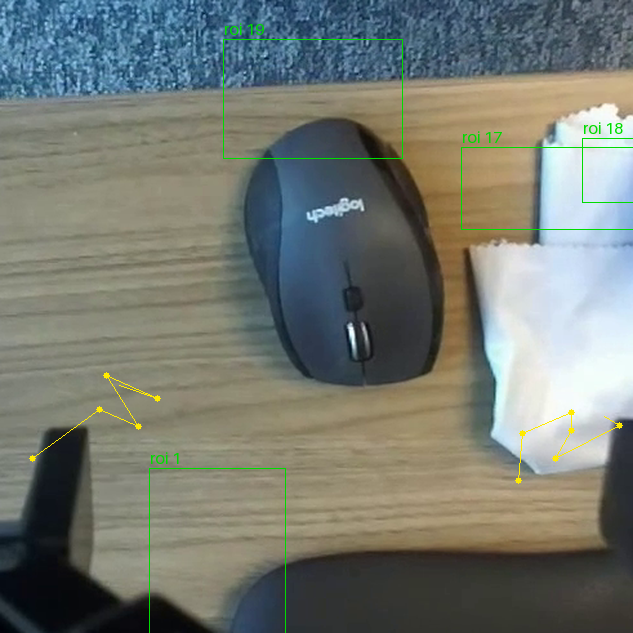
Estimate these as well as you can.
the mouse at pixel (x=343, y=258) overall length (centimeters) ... 10.3
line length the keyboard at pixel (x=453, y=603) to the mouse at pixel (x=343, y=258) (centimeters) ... 15.6
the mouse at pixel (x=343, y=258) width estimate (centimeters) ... 6.3
